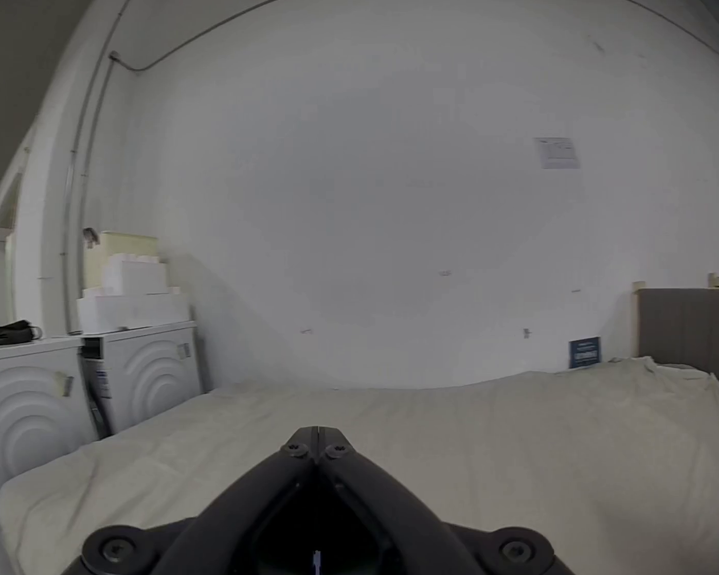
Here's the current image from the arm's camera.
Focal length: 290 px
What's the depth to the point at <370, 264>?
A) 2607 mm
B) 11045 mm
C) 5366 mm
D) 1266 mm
D
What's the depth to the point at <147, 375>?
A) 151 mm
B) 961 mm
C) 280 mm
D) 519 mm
B
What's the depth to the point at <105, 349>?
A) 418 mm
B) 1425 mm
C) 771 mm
C
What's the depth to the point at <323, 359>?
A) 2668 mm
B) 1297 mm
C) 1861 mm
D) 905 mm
B
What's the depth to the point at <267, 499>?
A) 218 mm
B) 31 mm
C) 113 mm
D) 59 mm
D
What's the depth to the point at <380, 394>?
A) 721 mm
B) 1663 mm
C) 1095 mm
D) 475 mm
C
